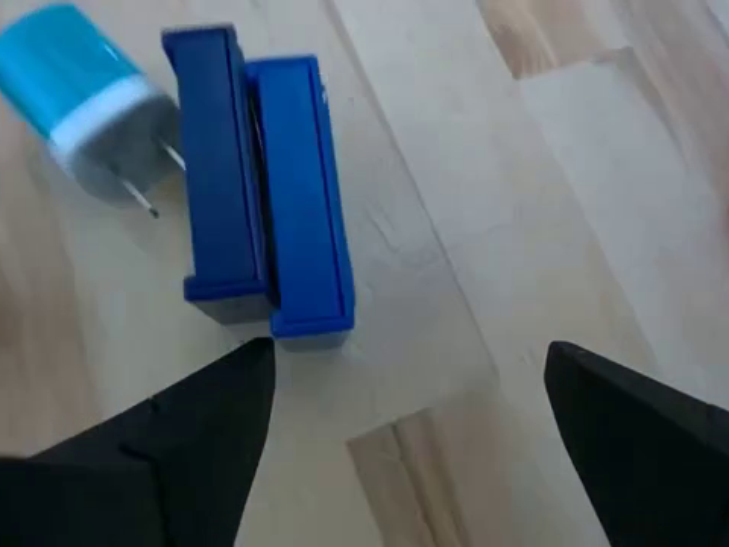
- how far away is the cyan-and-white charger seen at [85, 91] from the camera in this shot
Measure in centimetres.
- about 10.7 cm
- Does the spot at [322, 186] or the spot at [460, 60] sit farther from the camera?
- the spot at [460, 60]
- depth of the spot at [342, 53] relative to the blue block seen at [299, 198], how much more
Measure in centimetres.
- about 4.6 cm
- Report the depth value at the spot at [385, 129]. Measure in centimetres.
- about 14.5 cm
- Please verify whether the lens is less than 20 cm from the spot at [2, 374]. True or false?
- true
